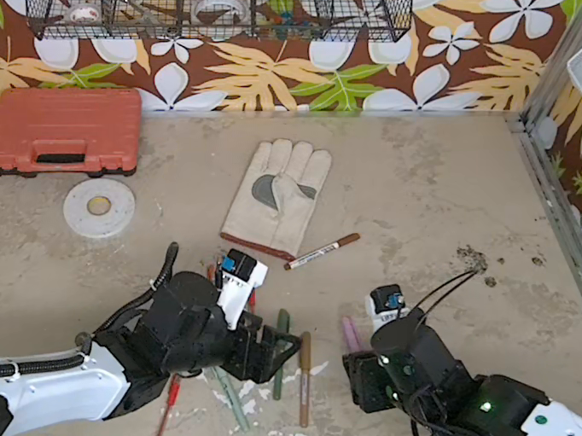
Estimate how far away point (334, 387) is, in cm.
88.9
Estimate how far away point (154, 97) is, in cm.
123.6
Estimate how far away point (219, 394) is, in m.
0.886
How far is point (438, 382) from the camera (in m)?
0.633
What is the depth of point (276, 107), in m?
1.255
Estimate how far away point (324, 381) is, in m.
0.899
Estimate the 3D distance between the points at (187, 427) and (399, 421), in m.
0.294
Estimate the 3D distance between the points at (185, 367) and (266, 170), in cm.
48.5
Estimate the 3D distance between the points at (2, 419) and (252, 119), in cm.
89.7
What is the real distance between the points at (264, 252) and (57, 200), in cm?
37.3
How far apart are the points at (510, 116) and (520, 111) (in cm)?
2.1
